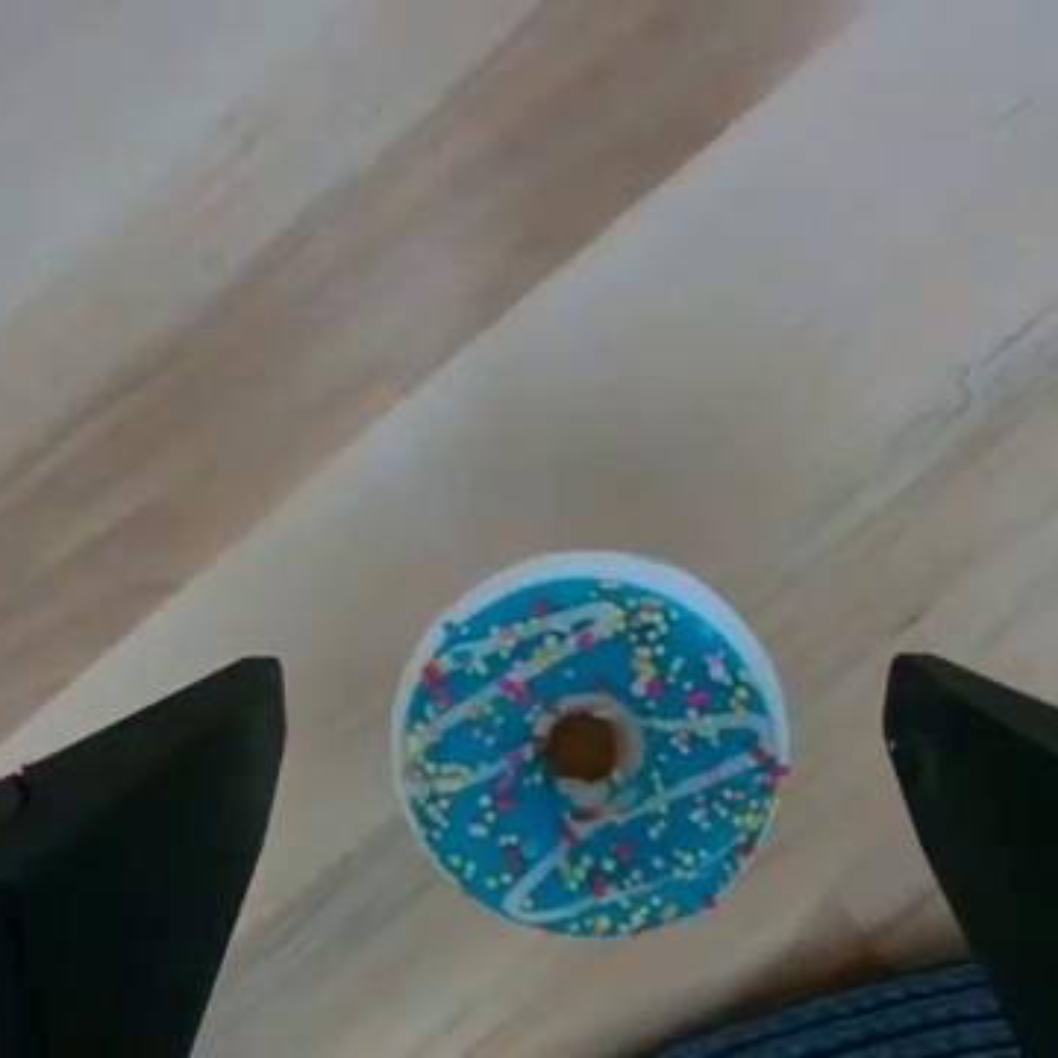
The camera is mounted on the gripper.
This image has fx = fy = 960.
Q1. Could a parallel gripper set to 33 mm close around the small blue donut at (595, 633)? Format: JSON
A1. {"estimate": false}

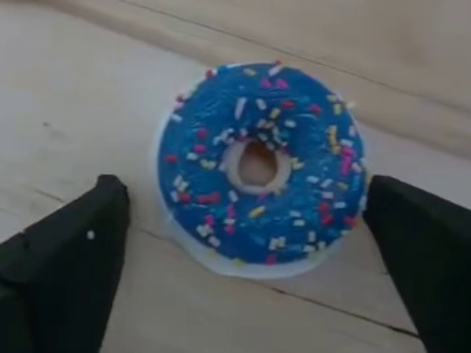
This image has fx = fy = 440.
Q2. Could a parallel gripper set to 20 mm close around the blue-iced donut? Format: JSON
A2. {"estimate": false}

